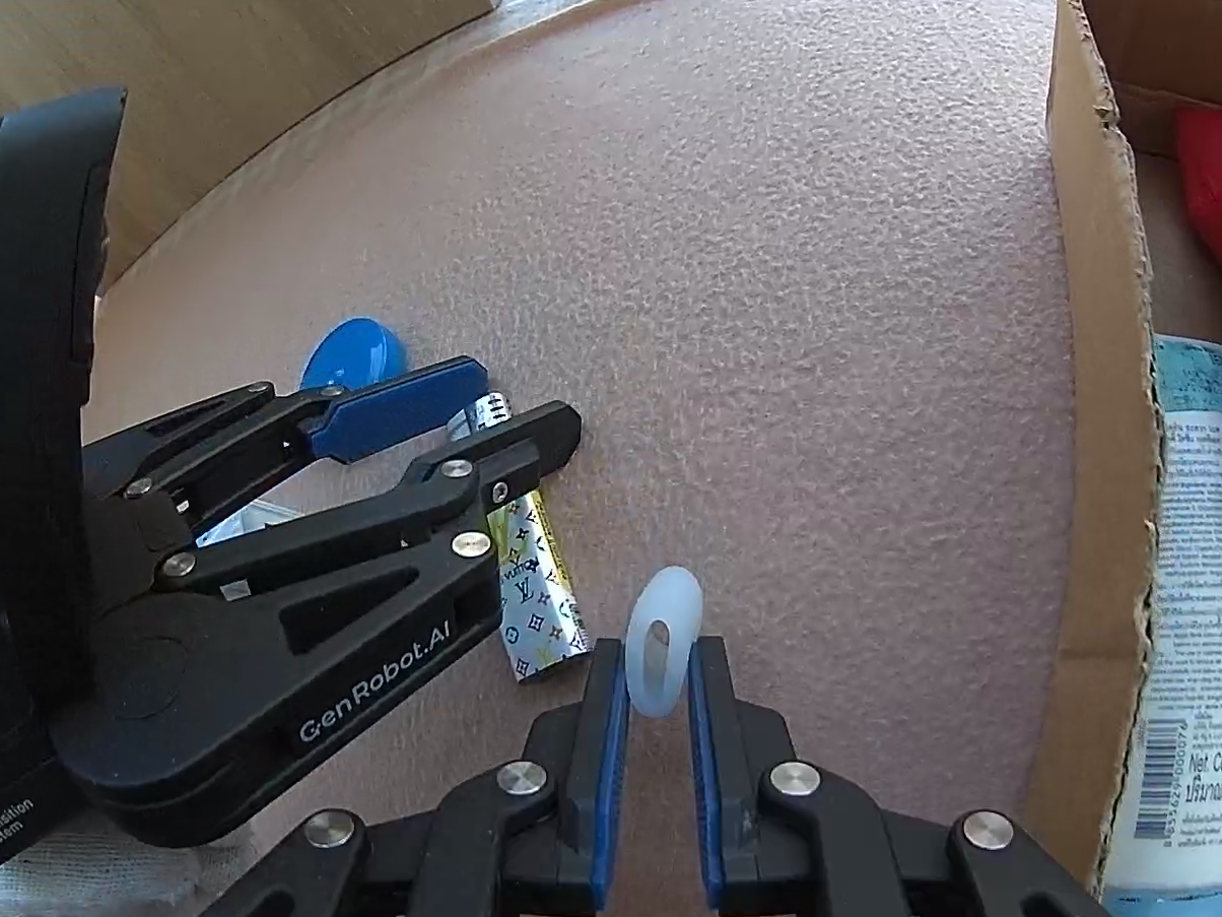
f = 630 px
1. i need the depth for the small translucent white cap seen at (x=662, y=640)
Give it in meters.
0.116 m
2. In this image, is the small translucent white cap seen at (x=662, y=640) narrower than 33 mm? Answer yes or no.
yes
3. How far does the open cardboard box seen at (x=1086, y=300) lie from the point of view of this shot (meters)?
0.107 m
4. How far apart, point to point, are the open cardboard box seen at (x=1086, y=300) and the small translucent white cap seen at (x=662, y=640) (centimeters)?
11.5 cm
